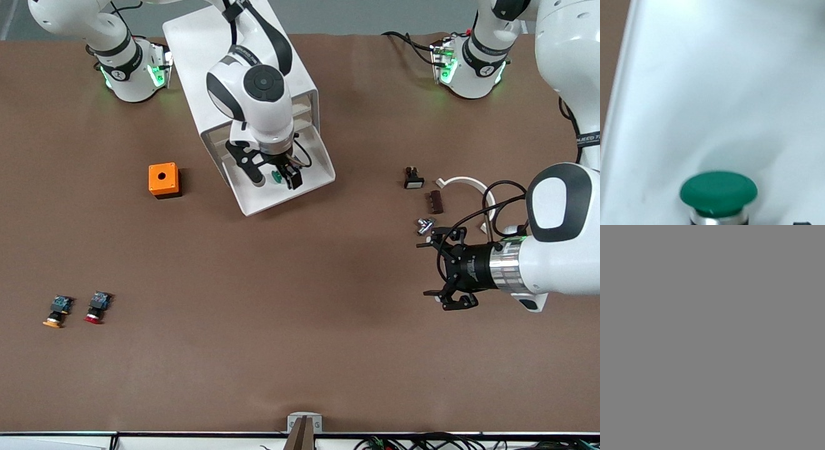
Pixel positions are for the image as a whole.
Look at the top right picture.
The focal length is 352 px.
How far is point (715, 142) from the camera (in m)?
0.215
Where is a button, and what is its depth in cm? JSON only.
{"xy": [720, 197], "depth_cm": 17.3}
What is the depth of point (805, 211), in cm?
22.1
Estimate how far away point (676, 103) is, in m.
0.213
